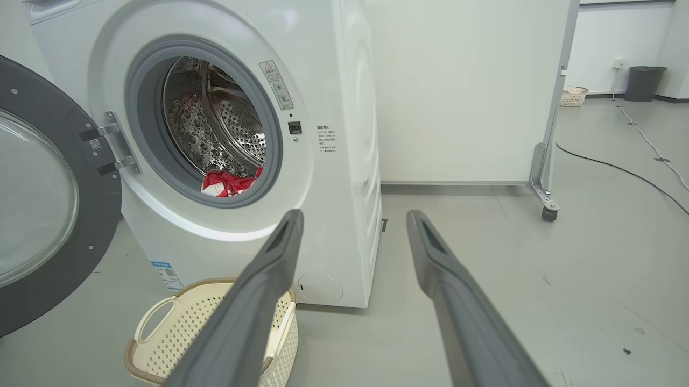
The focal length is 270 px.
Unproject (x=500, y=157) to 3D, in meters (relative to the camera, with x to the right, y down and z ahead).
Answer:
(0.569, -0.190, 0.956)

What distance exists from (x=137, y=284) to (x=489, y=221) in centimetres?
119.8

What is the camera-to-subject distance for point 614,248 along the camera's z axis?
28.87 inches

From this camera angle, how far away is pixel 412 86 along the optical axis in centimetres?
87.8

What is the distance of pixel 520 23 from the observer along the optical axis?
0.733m

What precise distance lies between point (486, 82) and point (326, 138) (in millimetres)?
692

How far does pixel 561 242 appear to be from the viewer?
31.04 inches

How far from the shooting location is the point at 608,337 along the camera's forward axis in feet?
1.682

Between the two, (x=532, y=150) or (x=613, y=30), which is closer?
(x=532, y=150)

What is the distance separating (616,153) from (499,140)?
0.937 meters

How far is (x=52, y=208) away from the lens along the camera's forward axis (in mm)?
431

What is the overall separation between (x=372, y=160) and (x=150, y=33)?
0.515 metres

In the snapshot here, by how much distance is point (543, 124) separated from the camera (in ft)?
2.847

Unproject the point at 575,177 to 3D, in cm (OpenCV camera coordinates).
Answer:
(102.7, -14.4, 114.0)

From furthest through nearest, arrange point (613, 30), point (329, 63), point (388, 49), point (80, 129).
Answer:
point (613, 30)
point (388, 49)
point (80, 129)
point (329, 63)

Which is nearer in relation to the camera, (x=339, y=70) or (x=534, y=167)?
(x=339, y=70)

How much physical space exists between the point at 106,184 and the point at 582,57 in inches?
121.39

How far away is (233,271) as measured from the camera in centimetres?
64.0

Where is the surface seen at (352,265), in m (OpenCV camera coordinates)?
(0.017, 0.119, 0.560)

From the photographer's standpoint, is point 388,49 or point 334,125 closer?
point 334,125

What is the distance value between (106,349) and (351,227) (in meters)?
0.685

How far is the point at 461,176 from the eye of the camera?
1.020m

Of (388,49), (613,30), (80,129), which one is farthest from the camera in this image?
(613,30)
